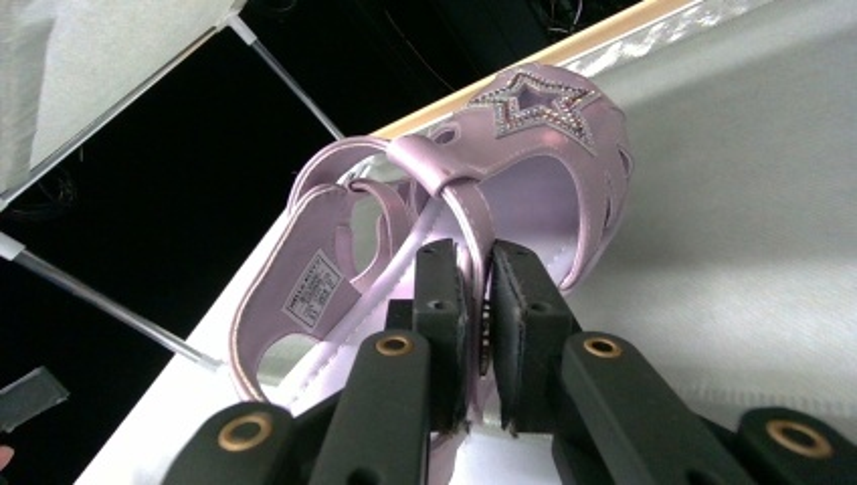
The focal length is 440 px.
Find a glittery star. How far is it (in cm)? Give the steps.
Pixel: (536, 102)
Edges: (475, 98), (581, 114)
Span in the image = √((581 − 475)² + (114 − 98)²) = 107 px
Physical span ≈ 3.4 cm
Distance = focal length × physical span ÷ span in the image = 440 × 3.4 ÷ 107 = 14.0 cm
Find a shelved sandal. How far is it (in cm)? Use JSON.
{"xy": [558, 192], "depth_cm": 16.3}
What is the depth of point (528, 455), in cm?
15.5
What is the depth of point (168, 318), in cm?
105.6
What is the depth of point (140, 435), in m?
0.412
